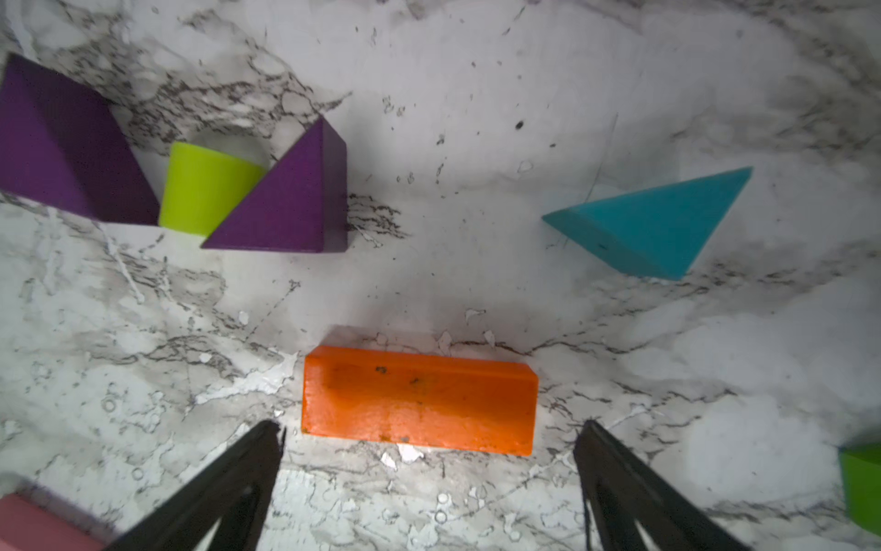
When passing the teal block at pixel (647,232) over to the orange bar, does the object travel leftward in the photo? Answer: yes
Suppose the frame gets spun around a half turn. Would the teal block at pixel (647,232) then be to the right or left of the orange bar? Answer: left
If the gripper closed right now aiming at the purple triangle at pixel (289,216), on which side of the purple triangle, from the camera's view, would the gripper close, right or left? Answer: right
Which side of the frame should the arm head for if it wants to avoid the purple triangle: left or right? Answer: right
